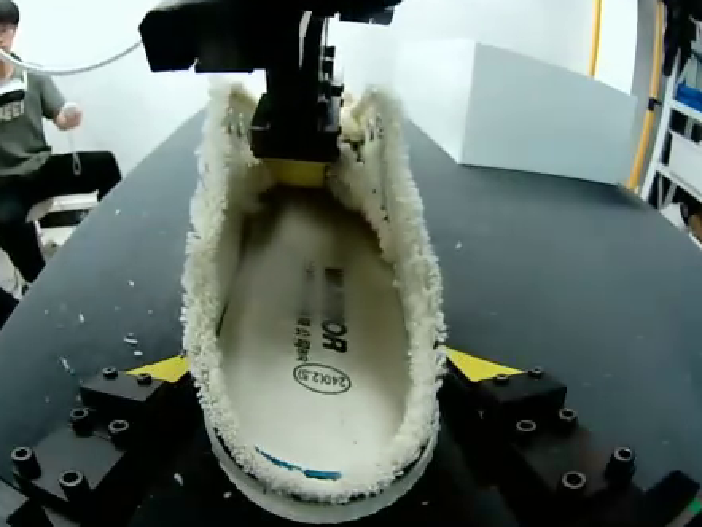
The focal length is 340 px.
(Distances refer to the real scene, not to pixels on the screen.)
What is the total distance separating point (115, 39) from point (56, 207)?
3.561ft

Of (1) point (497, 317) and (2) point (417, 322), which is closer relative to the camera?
(2) point (417, 322)

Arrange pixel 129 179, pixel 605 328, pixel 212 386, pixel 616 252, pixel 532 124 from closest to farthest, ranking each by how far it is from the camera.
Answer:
pixel 212 386 < pixel 605 328 < pixel 616 252 < pixel 129 179 < pixel 532 124

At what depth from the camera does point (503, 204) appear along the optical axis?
281 mm

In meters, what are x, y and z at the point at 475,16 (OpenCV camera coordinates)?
(0.622, -1.150, 1.207)

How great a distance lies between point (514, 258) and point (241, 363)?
189 mm

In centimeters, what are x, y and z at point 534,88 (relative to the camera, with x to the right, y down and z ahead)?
(21.3, -19.2, 30.5)

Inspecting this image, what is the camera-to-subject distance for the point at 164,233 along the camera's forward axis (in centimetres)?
20.5

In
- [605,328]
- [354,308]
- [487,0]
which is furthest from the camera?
[487,0]

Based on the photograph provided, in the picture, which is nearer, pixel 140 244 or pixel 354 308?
pixel 354 308

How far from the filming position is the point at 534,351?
147mm

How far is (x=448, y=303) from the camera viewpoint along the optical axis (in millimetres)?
174

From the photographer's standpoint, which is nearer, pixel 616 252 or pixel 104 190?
pixel 616 252

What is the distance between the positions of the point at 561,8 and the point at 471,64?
5.820ft

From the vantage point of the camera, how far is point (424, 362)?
0.292 feet

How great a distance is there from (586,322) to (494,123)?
25.6cm

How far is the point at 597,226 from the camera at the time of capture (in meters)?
0.265

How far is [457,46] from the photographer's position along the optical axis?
317 millimetres

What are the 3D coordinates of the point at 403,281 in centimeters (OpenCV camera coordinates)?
(1.6, 0.5, 10.1)

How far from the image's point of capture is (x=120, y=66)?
1093 millimetres

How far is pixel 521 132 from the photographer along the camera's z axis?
33.8 cm

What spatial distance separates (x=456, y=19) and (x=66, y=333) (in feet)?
5.659

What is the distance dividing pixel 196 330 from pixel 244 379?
0.020 metres
